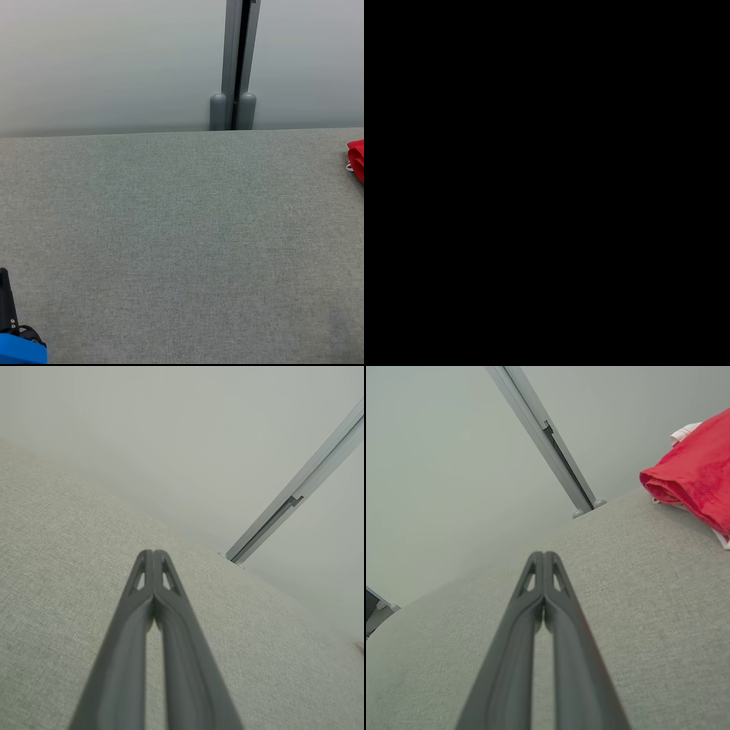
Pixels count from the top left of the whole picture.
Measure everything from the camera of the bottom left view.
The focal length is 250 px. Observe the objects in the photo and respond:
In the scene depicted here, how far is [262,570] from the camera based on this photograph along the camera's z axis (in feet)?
2.749

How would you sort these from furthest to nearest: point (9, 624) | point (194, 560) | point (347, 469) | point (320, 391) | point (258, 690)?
point (347, 469) > point (320, 391) > point (194, 560) > point (258, 690) > point (9, 624)

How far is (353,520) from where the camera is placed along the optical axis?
72.6cm

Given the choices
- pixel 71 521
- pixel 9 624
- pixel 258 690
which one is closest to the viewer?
pixel 9 624

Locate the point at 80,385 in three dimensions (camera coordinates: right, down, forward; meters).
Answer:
(-0.262, -0.422, 0.601)

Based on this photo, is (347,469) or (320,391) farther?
(347,469)

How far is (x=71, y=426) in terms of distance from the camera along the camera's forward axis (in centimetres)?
65.4

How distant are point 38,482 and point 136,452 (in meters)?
0.390

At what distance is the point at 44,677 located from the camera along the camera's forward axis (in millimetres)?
163

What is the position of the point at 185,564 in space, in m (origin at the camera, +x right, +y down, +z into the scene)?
(0.004, 0.024, 0.370)

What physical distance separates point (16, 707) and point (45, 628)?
0.056 meters

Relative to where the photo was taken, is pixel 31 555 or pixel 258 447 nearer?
pixel 31 555

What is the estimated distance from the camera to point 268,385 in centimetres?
57.9

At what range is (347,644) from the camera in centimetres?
48.5

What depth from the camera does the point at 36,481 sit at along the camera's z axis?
0.333 metres

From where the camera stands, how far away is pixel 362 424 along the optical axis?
0.607 metres

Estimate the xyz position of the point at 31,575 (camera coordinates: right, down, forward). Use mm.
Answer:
(-135, 25, 212)

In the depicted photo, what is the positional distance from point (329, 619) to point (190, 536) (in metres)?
0.575

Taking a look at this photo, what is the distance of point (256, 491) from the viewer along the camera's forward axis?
0.709 meters

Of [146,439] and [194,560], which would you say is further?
[146,439]

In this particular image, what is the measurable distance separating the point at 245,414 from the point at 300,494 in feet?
0.877

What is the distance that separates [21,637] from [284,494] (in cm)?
70.6

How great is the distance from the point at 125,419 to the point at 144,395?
7.7 cm
